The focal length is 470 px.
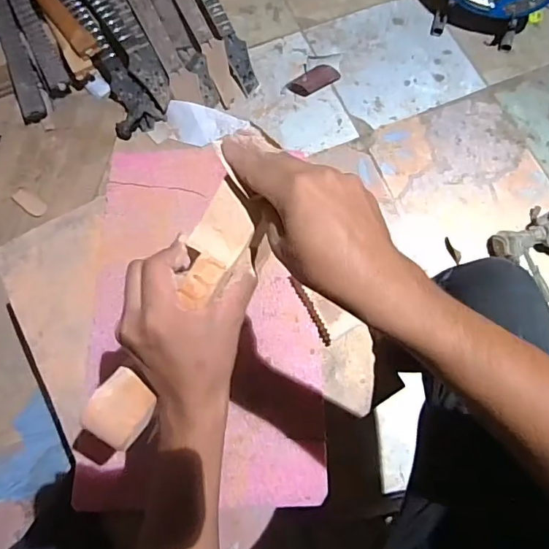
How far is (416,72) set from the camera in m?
1.28

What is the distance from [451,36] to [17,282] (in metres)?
1.30

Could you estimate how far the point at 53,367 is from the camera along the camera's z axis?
0.71 m

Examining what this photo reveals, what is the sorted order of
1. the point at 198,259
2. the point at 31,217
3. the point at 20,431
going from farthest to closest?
1. the point at 31,217
2. the point at 20,431
3. the point at 198,259

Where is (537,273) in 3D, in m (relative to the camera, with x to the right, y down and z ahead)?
(0.612, -0.006, 1.096)

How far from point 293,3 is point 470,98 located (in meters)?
0.60

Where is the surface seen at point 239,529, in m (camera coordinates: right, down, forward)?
(-0.073, 0.525, 1.020)

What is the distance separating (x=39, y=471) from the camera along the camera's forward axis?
1.04m

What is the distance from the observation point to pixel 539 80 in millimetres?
1260

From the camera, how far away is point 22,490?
1045 millimetres

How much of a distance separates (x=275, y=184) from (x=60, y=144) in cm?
112.6

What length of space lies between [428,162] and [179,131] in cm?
67.0

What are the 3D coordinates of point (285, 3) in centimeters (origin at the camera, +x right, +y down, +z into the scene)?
(3.2, -83.0, 135.7)

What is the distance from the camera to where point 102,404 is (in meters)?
0.37

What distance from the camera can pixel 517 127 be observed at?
123.6 centimetres

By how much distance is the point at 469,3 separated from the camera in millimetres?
1200

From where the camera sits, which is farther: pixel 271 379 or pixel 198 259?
pixel 271 379

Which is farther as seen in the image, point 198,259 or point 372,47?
point 372,47

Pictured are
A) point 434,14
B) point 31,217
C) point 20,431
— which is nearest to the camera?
point 20,431

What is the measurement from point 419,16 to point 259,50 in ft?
1.59

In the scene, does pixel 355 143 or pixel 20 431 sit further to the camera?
pixel 355 143

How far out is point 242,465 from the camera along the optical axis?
0.66 meters

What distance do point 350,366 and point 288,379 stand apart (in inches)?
3.71
